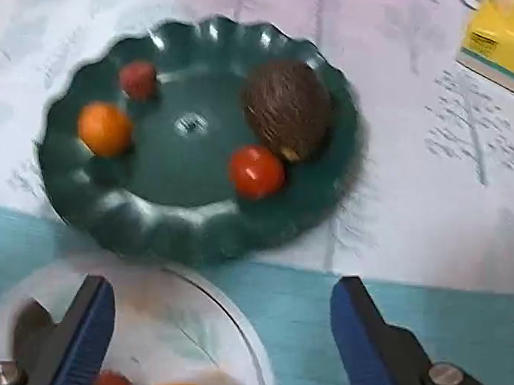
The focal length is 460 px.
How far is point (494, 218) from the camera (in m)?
0.28
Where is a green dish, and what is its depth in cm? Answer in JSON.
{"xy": [145, 226], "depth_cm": 29.8}
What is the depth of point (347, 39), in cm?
41.6
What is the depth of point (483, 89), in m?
0.36
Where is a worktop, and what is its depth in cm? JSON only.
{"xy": [481, 189], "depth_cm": 30.1}
